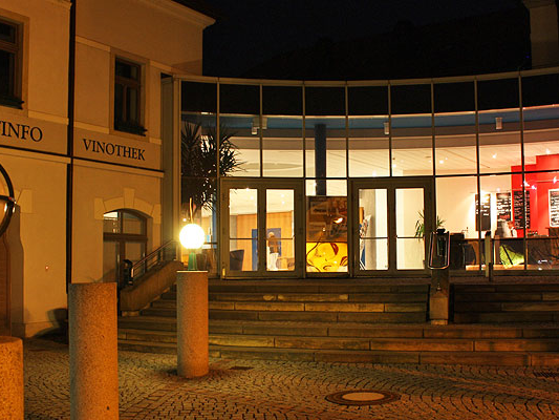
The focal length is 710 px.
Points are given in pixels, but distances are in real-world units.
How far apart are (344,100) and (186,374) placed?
1105 cm

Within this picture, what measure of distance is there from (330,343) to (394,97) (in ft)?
31.4

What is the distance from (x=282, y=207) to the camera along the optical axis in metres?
18.4

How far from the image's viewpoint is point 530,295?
41.5 ft

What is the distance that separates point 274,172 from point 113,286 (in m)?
11.8

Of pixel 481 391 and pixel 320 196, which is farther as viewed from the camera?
pixel 320 196

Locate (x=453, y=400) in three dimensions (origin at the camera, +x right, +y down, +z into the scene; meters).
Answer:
(1.94, 2.13, 7.88)

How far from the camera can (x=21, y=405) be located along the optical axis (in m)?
4.50

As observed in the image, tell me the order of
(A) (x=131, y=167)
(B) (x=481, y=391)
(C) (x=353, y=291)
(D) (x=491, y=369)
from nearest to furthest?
(B) (x=481, y=391)
(D) (x=491, y=369)
(C) (x=353, y=291)
(A) (x=131, y=167)

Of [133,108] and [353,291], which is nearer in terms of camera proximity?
[353,291]

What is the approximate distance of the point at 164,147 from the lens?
58.3 feet

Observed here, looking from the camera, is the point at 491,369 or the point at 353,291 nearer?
the point at 491,369

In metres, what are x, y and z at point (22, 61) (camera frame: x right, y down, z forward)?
(-5.08, -2.94, 14.35)

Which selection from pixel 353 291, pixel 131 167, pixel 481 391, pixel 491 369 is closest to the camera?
pixel 481 391

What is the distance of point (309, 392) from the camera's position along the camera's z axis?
8.54 metres

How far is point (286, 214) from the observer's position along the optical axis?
60.4ft

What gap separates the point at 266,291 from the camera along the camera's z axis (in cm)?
1389

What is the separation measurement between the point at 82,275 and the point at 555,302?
31.2 ft

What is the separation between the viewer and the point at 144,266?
55.5 ft

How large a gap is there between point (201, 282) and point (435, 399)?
3586mm

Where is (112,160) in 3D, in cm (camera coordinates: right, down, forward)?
(-375, -112, 1623)

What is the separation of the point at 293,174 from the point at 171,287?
4981 millimetres

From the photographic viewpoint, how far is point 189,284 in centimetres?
980
